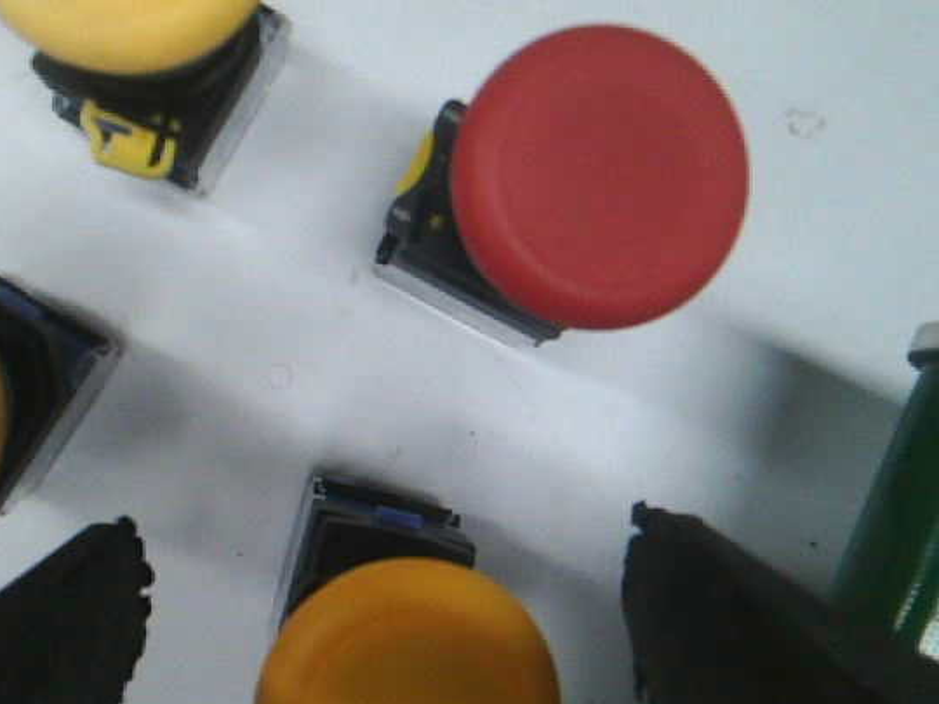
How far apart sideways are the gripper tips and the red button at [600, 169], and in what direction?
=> 1.1 in to the right
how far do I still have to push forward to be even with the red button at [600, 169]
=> 0.5 in
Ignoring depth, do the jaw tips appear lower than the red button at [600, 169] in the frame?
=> yes
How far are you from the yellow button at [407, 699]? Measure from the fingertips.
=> 0.5 in
